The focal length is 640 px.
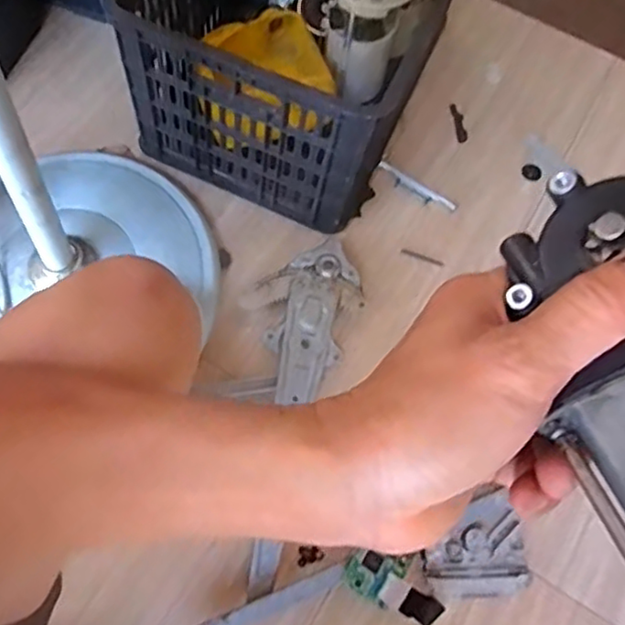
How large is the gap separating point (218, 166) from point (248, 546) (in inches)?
19.10

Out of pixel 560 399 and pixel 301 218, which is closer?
pixel 560 399

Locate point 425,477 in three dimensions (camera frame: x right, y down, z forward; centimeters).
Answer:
(3.6, 5.4, 22.2)

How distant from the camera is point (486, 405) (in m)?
0.215

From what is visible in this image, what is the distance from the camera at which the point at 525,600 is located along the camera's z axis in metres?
0.753

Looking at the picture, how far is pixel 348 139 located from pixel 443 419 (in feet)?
1.720

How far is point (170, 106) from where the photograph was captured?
771mm

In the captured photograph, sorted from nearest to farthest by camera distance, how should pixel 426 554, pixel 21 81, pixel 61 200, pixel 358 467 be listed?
pixel 358 467, pixel 426 554, pixel 61 200, pixel 21 81

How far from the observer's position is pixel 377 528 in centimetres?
23.1

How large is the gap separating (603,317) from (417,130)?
2.587 feet

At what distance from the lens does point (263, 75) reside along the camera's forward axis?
0.652m

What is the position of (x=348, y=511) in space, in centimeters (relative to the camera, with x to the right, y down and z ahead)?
(1.1, 6.8, 22.8)

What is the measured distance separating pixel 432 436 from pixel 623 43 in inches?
41.78

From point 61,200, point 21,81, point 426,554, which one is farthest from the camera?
point 21,81

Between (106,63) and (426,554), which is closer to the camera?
(426,554)

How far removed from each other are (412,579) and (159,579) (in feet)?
0.912

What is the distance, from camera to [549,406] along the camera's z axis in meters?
0.224

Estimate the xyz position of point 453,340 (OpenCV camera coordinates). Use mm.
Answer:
(48, 9, 230)

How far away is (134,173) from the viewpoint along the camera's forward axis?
0.838 m

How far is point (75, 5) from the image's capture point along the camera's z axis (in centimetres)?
94.8

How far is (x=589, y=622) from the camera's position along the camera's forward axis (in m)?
0.751

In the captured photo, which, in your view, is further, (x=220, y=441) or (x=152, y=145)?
(x=152, y=145)

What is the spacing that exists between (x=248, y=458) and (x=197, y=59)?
1.793 feet
